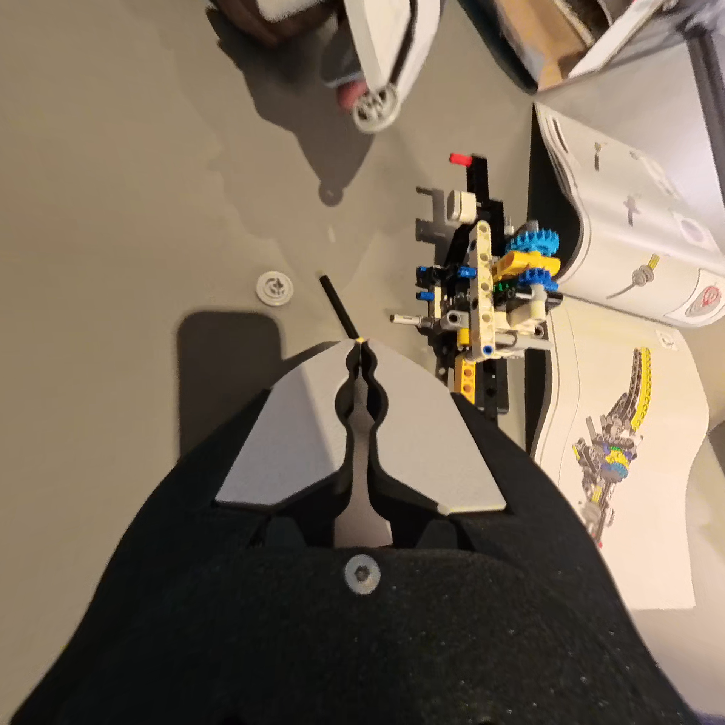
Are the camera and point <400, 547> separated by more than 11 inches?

No.

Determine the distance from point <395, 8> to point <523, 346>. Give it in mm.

139

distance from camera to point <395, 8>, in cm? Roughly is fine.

10

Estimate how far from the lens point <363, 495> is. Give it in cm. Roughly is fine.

16

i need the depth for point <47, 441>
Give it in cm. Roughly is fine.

12

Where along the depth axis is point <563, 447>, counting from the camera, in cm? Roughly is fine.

18

